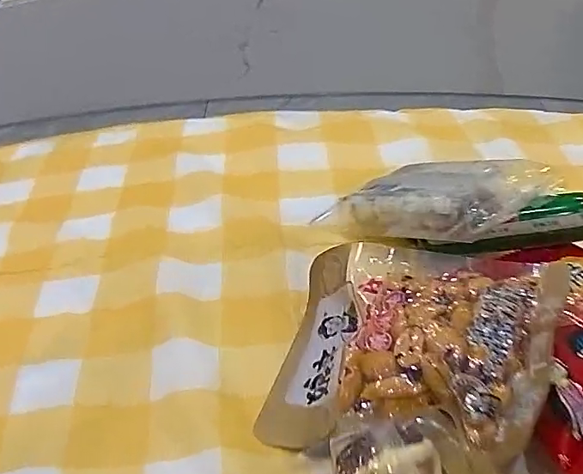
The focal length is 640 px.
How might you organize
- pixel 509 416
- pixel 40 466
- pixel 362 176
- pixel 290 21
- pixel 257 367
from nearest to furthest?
pixel 509 416 < pixel 40 466 < pixel 257 367 < pixel 362 176 < pixel 290 21

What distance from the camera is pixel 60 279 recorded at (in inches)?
12.18

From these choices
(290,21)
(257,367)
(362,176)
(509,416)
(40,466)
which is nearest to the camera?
(509,416)

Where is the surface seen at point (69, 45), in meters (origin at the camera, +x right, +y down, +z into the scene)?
(-0.513, -0.443, 1.356)

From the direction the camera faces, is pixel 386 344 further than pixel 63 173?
No

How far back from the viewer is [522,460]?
0.208 meters

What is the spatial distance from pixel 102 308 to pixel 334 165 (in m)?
0.163

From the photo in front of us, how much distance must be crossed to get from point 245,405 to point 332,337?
0.146 feet

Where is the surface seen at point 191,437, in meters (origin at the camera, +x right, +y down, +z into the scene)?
(-0.038, 0.073, 0.228)

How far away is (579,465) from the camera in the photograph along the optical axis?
187 mm

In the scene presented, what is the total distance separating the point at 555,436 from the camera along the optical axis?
7.71 inches

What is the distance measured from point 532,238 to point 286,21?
1.186m

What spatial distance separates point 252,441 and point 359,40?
1.271 m

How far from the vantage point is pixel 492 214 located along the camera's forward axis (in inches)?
11.07

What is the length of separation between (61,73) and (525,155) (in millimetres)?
1260

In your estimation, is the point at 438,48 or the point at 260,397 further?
the point at 438,48

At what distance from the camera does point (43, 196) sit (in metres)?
0.377

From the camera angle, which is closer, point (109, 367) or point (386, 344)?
point (386, 344)

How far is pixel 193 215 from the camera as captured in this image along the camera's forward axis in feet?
1.133

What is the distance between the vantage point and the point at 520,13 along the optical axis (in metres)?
1.323

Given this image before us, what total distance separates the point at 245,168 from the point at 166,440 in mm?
195

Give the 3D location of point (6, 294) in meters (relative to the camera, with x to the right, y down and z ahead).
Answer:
(-0.147, 0.024, 0.304)

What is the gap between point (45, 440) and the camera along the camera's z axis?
0.754 feet
